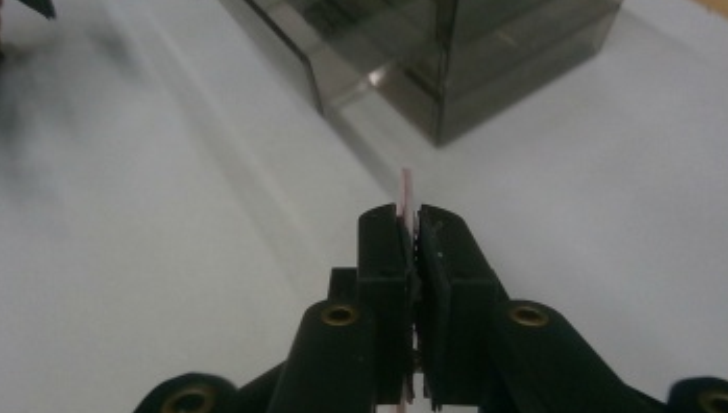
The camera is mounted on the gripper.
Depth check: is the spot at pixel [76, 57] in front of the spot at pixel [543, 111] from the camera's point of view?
No.
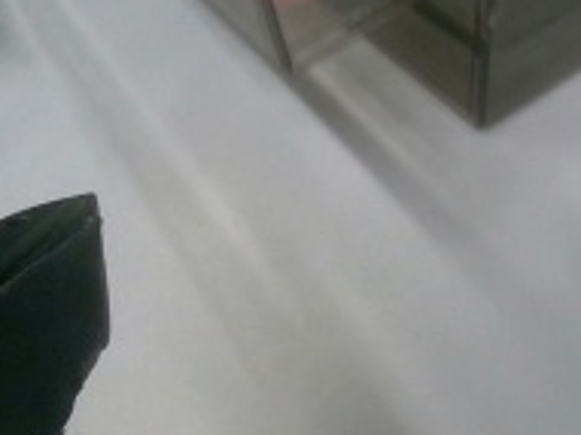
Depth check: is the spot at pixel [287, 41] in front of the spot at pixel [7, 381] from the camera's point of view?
No.
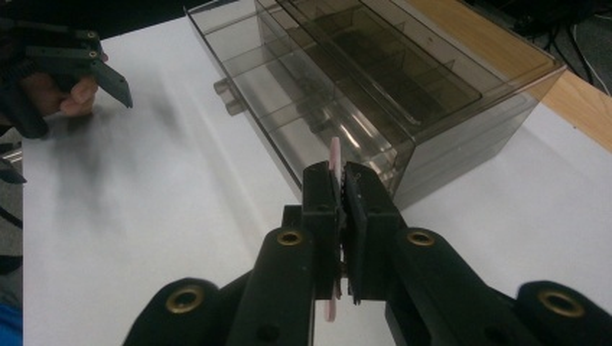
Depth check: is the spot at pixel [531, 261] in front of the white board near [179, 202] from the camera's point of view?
Yes.
